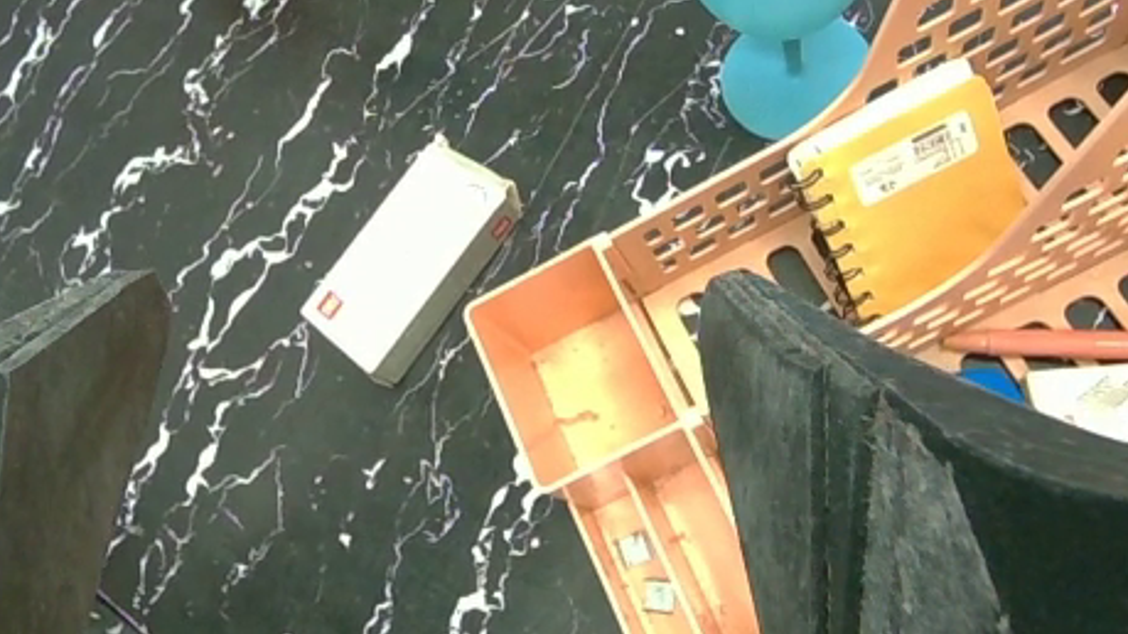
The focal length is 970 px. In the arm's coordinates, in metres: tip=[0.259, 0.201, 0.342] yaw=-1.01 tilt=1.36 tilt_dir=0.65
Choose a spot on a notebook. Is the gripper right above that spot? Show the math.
Notebook: pixel (908, 185)
Spot straight below the gripper: (724, 524)
Gap right in the image ≈ 0.095 m
Gap up in the image ≈ 0.116 m
Image right, in the arm's axes = (cos(yaw), sin(yaw)) = (cos(-1.01), sin(-1.01)) = (0.532, -0.847)
Image up, in the arm's axes = (-sin(yaw), cos(yaw)) = (0.847, 0.532)
Move = gap right · image right + gap up · image up = 0.095 · (0.532, -0.847) + 0.116 · (0.847, 0.532) = (0.149, -0.019) m
Target = tip + move = (0.259, 0.201) + (0.149, -0.019) = (0.408, 0.182) m
Distance to move = √(0.149² + (-0.019)²) = 0.150 m
Lined up (within 0.02 m)? 0.150 ≥ 0.02, so no
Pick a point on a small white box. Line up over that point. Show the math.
Small white box: pixel (443, 219)
Spot straight below the gripper: (724, 524)
Gap right in the image ≈ -0.116 m
Gap up in the image ≈ 0.147 m
Image right, in the arm's axes = (cos(yaw), sin(yaw)) = (cos(-1.01), sin(-1.01)) = (0.532, -0.847)
Image up, in the arm's axes = (-sin(yaw), cos(yaw)) = (0.847, 0.532)
Move = gap right · image right + gap up · image up = -0.116 · (0.532, -0.847) + 0.147 · (0.847, 0.532) = (0.063, 0.176) m
Target = tip + move = (0.259, 0.201) + (0.063, 0.176) = (0.322, 0.377) m
Distance to move = √(0.063² + 0.176²) = 0.187 m
Lined up before the move (within 0.02 m)? 0.187 ≥ 0.02, so no
